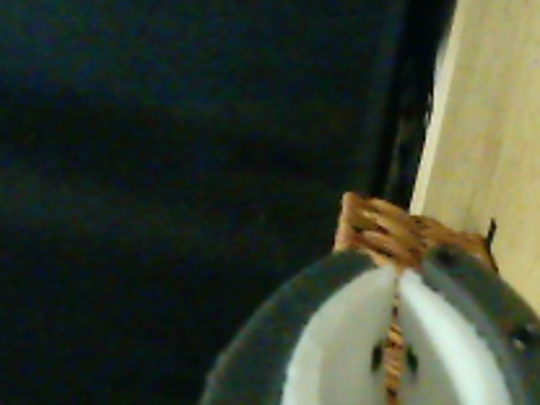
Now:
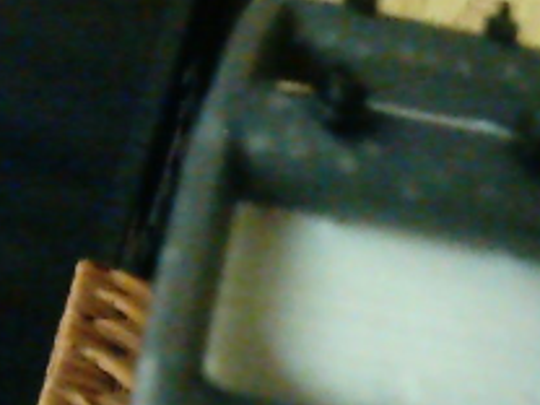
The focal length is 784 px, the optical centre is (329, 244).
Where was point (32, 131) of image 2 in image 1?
[273, 116]
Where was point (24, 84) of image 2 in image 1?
[263, 72]
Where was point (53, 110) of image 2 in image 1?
[289, 94]
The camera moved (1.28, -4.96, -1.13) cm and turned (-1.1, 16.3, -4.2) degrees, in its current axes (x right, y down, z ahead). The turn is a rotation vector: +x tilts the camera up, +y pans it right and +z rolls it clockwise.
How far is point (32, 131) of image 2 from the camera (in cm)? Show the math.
Match in image 1: (273, 116)
Lens distortion: too large to triangulate
Depth: about 77.8 cm
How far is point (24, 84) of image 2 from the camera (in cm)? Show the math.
Match in image 1: (263, 72)
Lens distortion: too large to triangulate
Depth: about 76.4 cm
